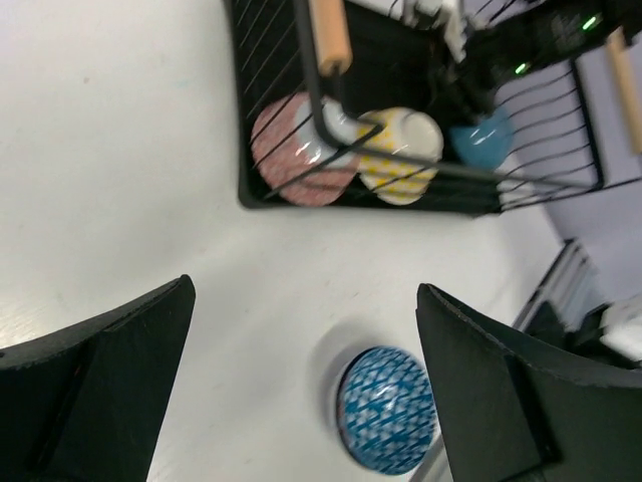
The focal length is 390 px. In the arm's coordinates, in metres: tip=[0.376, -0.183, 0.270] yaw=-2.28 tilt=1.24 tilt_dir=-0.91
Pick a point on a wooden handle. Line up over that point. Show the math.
Wooden handle: pixel (333, 47)
Spot straight below the gripper: (174, 334)
Gap right in the picture ≈ 0.027 m
Gap up in the picture ≈ 0.147 m
Picture right, in the arm's axes = (cos(yaw), sin(yaw)) = (cos(-2.28), sin(-2.28)) = (-0.651, -0.759)
Picture up, in the arm's axes = (-sin(yaw), cos(yaw)) = (0.759, -0.651)
Move = gap right × picture right + gap up × picture up = 0.027 × (-0.651, -0.759) + 0.147 × (0.759, -0.651) = (0.094, -0.116) m
Goal = tip + move = (0.376, -0.183) + (0.094, -0.116) = (0.470, -0.299) m
Distance to move = √(0.094² + (-0.116)²) = 0.149 m
Lined up before moving (within 0.02 m)? 0.149 ≥ 0.02, so no
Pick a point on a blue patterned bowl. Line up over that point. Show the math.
Blue patterned bowl: pixel (386, 414)
Spot straight below the gripper: (174, 334)
Gap right in the picture ≈ 0.210 m
Gap up in the picture ≈ -0.073 m
Picture right, in the arm's axes = (cos(yaw), sin(yaw)) = (cos(-2.28), sin(-2.28)) = (-0.651, -0.759)
Picture up, in the arm's axes = (-sin(yaw), cos(yaw)) = (0.759, -0.651)
Move = gap right × picture right + gap up × picture up = 0.210 × (-0.651, -0.759) + (-0.073) × (0.759, -0.651) = (-0.192, -0.112) m
Goal = tip + move = (0.376, -0.183) + (-0.192, -0.112) = (0.184, -0.295) m
Distance to move = √((-0.192)² + (-0.112)²) = 0.222 m
Lined up before moving (within 0.02 m)? 0.222 ≥ 0.02, so no
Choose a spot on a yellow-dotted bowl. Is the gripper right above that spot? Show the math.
Yellow-dotted bowl: pixel (411, 133)
Spot straight below the gripper: (174, 334)
Gap right in the picture ≈ 0.205 m
Gap up in the picture ≈ 0.219 m
Picture right, in the arm's axes = (cos(yaw), sin(yaw)) = (cos(-2.28), sin(-2.28)) = (-0.651, -0.759)
Picture up, in the arm's axes = (-sin(yaw), cos(yaw)) = (0.759, -0.651)
Move = gap right × picture right + gap up × picture up = 0.205 × (-0.651, -0.759) + 0.219 × (0.759, -0.651) = (0.033, -0.298) m
Goal = tip + move = (0.376, -0.183) + (0.033, -0.298) = (0.409, -0.481) m
Distance to move = √(0.033² + (-0.298)²) = 0.300 m
Lined up (within 0.02 m)? 0.300 ≥ 0.02, so no
